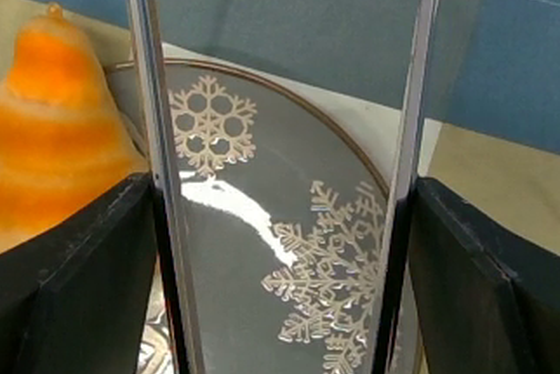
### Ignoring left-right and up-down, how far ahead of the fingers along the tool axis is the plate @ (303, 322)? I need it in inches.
About 1.4 in, forward only.

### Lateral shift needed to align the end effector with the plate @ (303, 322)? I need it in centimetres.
It comes to 1.0 cm to the right.

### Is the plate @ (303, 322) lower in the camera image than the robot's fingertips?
Yes.

